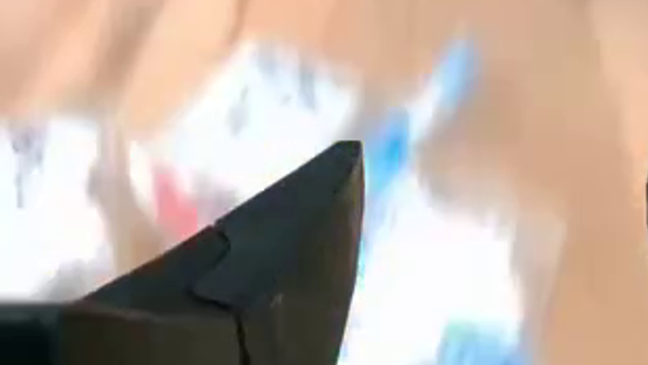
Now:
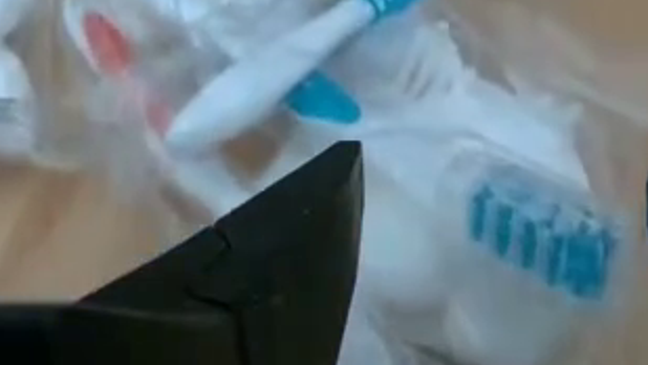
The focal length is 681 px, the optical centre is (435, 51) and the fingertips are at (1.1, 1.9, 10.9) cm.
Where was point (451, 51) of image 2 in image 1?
[419, 198]
